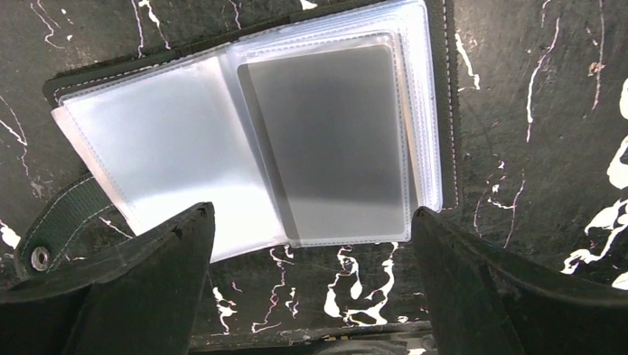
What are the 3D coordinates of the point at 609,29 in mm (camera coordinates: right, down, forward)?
(116, -58, 149)

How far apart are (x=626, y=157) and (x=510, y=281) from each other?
0.155 m

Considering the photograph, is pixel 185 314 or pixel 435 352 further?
pixel 435 352

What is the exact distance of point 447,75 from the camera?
0.489 ft

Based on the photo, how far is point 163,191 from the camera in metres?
0.164

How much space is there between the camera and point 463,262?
0.323 feet

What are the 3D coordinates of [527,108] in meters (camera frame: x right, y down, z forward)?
(0.093, -0.030, 0.167)

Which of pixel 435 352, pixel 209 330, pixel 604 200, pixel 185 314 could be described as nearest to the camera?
pixel 185 314

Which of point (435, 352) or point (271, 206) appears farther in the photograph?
point (435, 352)

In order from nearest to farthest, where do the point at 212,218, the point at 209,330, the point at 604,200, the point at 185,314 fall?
the point at 185,314
the point at 212,218
the point at 604,200
the point at 209,330

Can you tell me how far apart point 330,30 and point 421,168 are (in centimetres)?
6.5

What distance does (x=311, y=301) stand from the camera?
0.765 ft

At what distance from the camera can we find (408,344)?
0.887ft

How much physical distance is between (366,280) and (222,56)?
14.8 cm

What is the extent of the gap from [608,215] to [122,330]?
231 mm

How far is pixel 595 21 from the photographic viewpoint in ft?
0.482

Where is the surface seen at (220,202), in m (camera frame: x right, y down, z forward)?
(-0.041, 0.011, 0.170)

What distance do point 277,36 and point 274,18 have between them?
13mm

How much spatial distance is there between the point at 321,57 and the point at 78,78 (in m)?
0.094

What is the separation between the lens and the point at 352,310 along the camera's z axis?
0.239m

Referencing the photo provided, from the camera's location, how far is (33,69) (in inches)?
5.87

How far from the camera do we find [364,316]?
244mm
